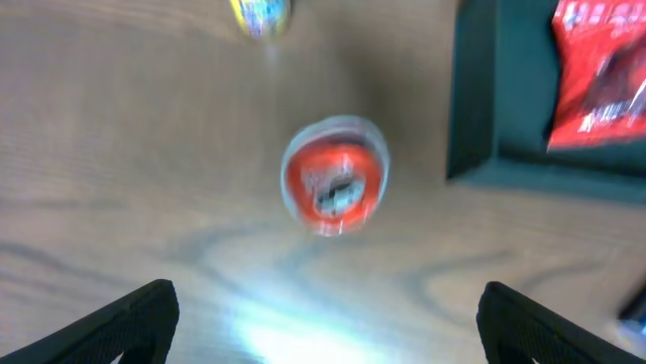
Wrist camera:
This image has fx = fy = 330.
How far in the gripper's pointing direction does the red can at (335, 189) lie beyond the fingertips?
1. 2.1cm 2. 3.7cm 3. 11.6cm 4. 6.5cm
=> 3. 11.6cm
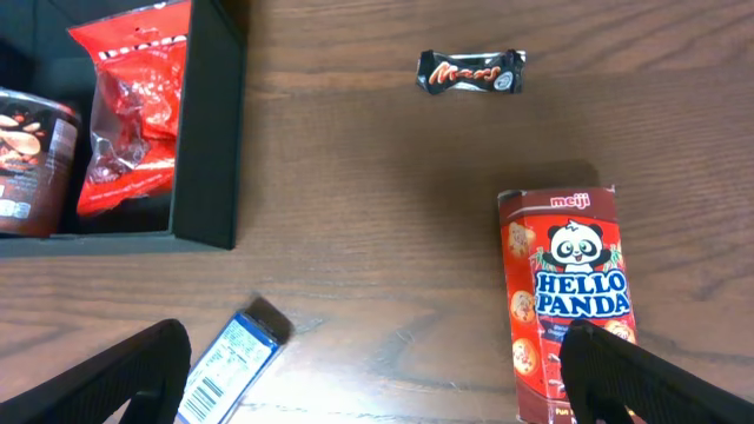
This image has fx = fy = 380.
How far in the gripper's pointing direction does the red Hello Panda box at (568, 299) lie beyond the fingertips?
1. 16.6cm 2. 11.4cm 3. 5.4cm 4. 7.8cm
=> 2. 11.4cm
